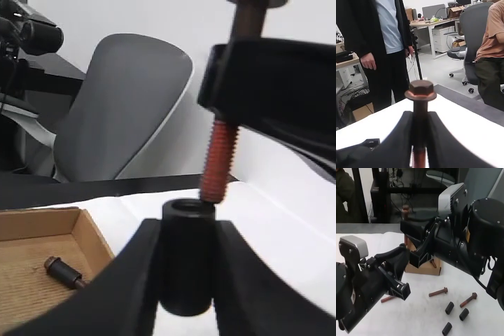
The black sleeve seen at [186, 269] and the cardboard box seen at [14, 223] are 0.377 m apart.
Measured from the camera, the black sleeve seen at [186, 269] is 0.102 m away.
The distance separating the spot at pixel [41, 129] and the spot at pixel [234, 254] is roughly 1.185 m.
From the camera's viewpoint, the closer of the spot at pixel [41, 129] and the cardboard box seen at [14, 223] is the cardboard box seen at [14, 223].
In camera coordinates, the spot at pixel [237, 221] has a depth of 0.661 m.
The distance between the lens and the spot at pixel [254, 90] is 0.092 m.
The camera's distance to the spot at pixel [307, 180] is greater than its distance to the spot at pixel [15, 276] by 0.370 m.
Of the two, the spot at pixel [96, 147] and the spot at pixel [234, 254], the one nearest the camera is the spot at pixel [234, 254].
